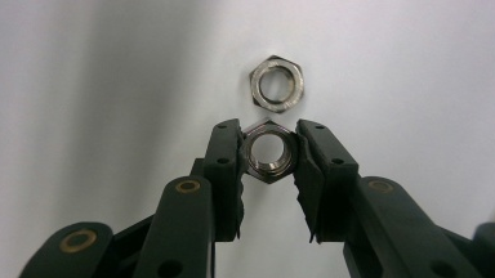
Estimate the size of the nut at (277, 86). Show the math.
Real size: about 2.2 cm
Edges: (277, 57), (277, 112)
Apparent size = 112 - 57 = 55 px
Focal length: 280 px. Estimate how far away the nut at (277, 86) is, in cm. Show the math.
Depth = focal length * real size / apparent size = 280 * 2.2 / 55 = 11.2 cm
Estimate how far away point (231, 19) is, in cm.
12.1
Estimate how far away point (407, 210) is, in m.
0.066
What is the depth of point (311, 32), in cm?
12.3
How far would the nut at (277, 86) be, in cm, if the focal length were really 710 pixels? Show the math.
Depth = focal length * real size / apparent size = 710 * 2.2 / 55 = 28.4 cm
